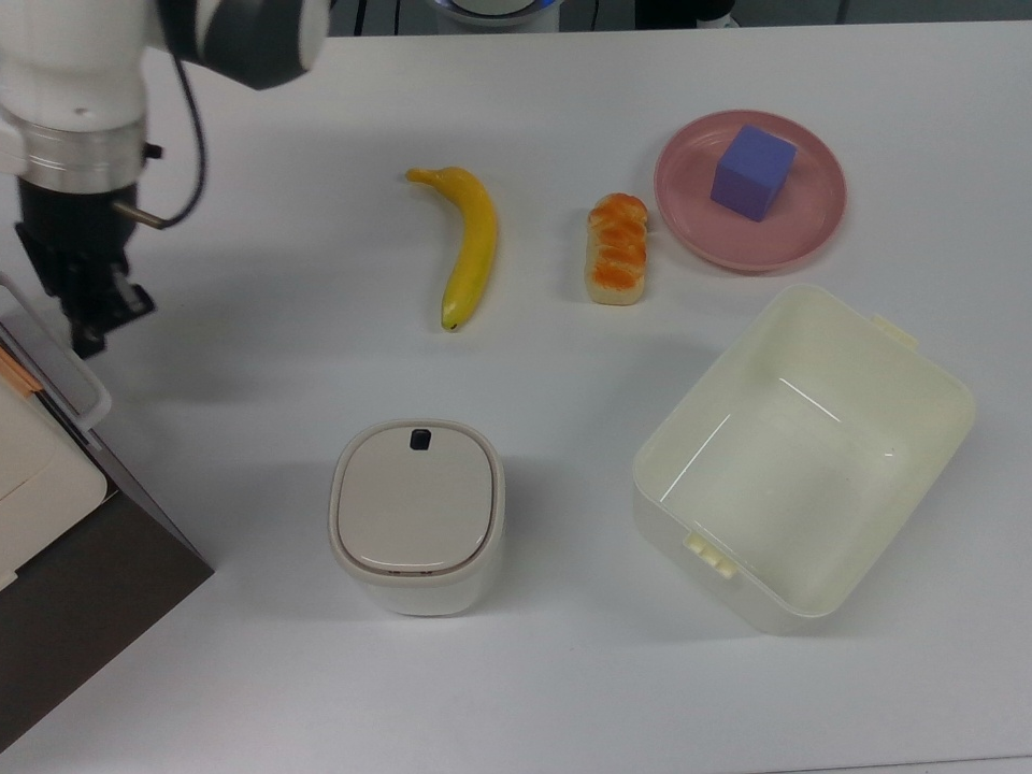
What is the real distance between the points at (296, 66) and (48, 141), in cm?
15.8
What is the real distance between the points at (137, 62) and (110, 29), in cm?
3.7
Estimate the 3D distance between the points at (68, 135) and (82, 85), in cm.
3.4
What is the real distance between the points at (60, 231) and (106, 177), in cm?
5.6
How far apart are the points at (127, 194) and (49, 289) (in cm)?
13.6
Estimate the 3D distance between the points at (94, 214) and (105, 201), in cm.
1.7
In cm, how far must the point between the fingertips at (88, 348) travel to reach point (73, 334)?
2.3
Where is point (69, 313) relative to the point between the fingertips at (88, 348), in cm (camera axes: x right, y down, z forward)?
0.4, -2.5, -3.7
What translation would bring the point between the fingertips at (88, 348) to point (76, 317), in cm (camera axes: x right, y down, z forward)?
1.1, -2.2, -4.1
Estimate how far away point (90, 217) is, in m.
0.63
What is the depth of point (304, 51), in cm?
62.7
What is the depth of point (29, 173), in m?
0.59
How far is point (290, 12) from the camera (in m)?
0.60
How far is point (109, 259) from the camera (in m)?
0.66
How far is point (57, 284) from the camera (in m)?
0.70
